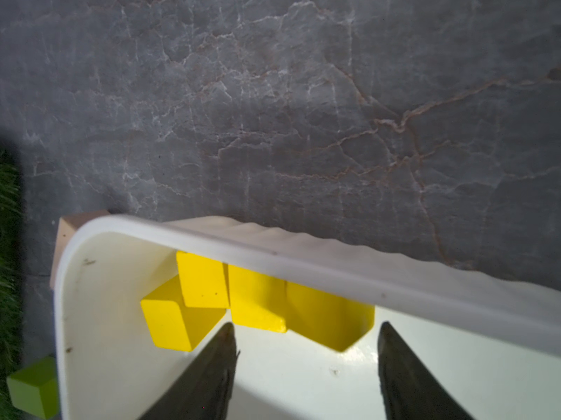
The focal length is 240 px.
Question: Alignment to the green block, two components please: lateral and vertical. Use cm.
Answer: About 24.7 centimeters to the left and 14.3 centimeters down.

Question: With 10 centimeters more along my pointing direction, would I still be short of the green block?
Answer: no

